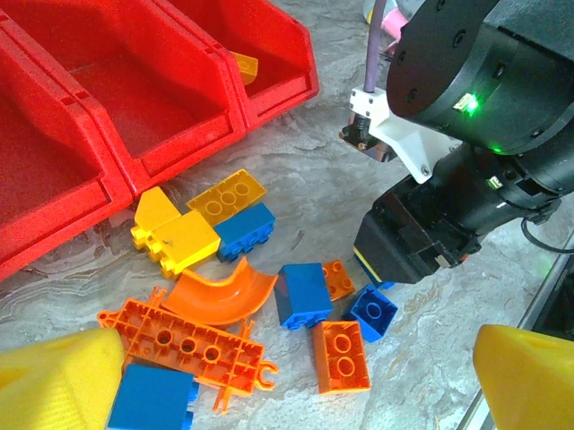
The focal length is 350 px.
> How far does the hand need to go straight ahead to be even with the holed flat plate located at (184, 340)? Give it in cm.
9.8
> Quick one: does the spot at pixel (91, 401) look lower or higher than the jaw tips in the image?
lower
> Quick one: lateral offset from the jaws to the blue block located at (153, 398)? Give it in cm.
7.9 left
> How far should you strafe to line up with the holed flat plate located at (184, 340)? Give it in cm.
7.1 left
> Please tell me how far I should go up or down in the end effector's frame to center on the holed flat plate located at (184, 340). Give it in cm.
9.7 down
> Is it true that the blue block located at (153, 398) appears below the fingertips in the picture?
yes
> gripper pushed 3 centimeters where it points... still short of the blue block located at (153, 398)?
yes
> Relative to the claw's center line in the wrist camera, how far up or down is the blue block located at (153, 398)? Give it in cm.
10.5 down
